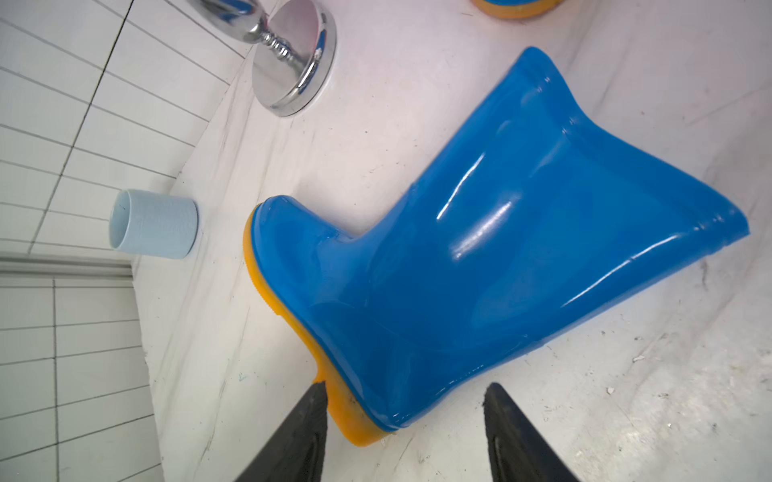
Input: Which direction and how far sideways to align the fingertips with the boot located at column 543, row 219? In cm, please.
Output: 10.4 to the right
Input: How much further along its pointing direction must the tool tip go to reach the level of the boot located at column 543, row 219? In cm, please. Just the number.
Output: 11.0
